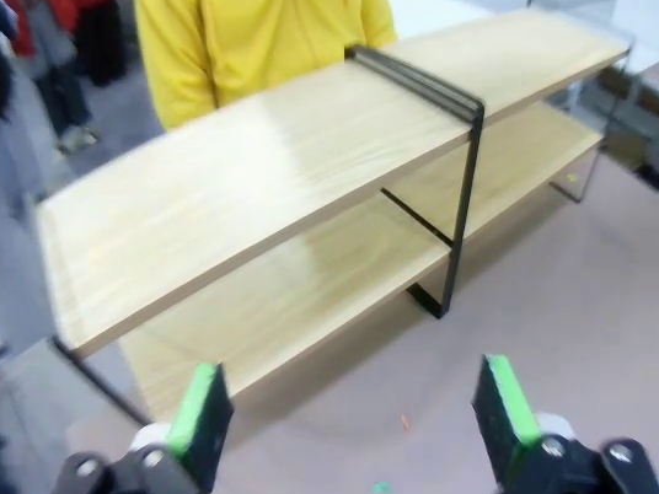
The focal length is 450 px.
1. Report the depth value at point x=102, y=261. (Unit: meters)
around 0.329 metres
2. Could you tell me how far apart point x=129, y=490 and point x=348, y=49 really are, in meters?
around 0.522 metres
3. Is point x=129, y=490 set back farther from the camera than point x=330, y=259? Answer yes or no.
no
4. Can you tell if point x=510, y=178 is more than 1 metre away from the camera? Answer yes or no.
no
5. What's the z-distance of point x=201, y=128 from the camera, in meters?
around 0.439 metres
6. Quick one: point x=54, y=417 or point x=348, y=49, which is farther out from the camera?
point x=54, y=417
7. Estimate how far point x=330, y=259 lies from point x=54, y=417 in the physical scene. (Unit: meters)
around 1.584 metres
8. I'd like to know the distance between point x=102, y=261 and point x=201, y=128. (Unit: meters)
around 0.180 metres
